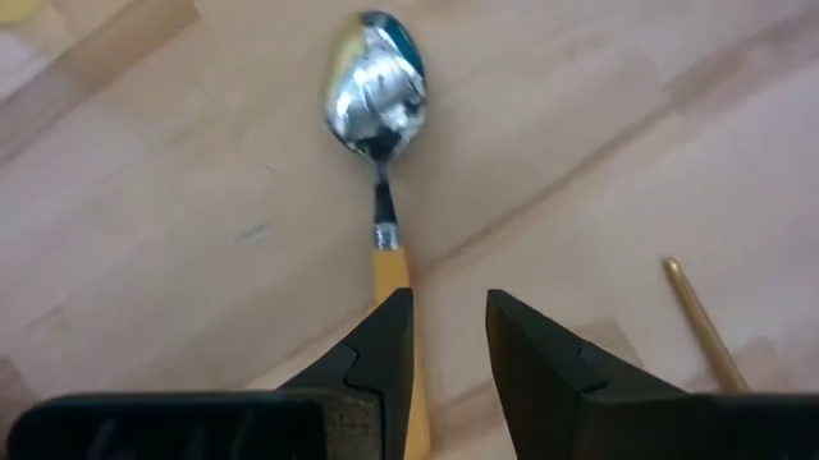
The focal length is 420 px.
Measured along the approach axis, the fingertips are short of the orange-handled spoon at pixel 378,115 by 3 in.
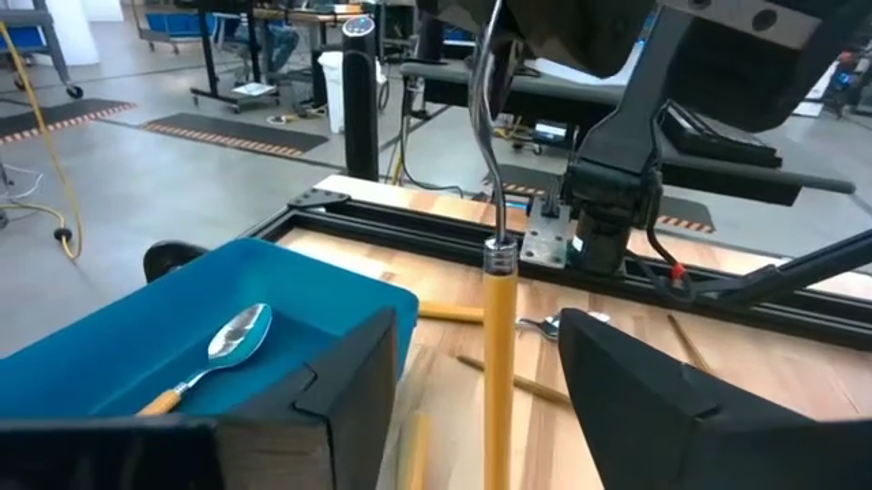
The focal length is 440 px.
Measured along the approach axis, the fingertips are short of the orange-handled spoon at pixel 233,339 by 8 in.
